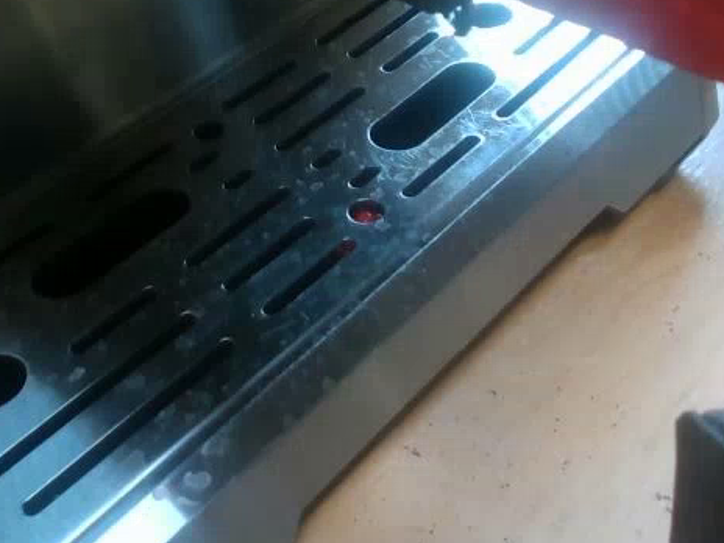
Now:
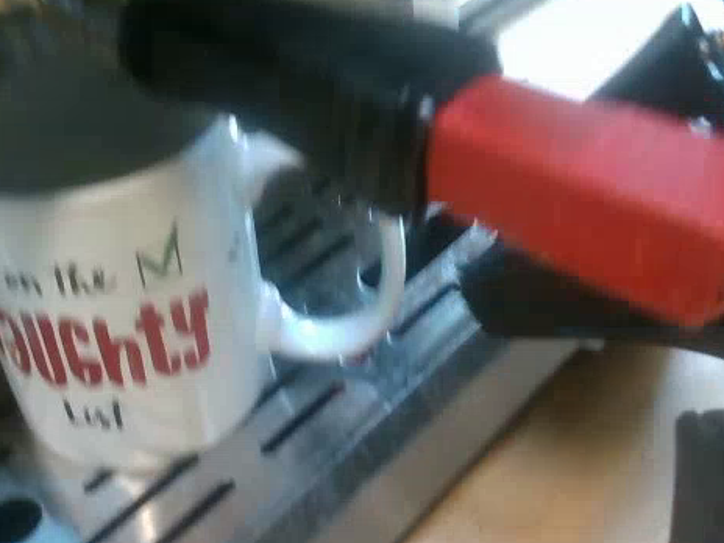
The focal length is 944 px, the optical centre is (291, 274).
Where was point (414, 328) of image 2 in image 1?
[428, 188]
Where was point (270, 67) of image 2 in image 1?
out of view
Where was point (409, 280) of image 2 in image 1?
[425, 135]
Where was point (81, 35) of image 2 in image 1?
out of view
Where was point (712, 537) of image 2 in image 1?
on the gripper
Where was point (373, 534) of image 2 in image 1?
[382, 400]
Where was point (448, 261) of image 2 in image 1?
[468, 115]
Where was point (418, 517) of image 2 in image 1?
[428, 384]
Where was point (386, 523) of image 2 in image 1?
[395, 389]
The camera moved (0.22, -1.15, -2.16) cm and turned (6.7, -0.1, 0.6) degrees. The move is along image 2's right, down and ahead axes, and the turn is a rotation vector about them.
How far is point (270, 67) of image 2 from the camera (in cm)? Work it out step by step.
Match in image 1: out of view, so can't triangulate
Depth by eye ≈ 15.8 cm
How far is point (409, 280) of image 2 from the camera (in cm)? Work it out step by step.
Match in image 1: (425, 135)
Lens distortion: small
Corrected for the turn = (425, 135) rotated by (-6.7, 0.1, -0.6) degrees = (424, 245)
Parallax in y = 245 − 280 = -35 px
Pixels from centre = 245 − 274 = -29 px
Depth = (focal length × move down − pixels from centre × move ahead) / parallax = (944 × (-1.15) − (-29) × (-2.16)) / (-35) = (-1085.6 − 62.64) / (-35) = -1148.24 / (-35) = 32.8 cm
